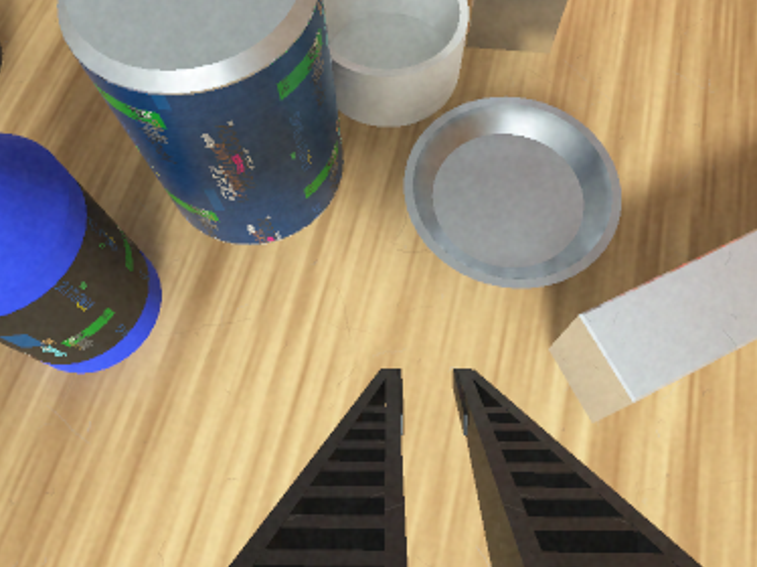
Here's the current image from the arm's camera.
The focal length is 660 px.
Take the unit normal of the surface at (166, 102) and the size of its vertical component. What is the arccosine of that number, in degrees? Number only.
89
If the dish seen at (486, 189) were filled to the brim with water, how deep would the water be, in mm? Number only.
10
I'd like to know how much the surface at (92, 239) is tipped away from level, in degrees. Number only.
90
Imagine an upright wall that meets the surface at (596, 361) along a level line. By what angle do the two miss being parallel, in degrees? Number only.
1
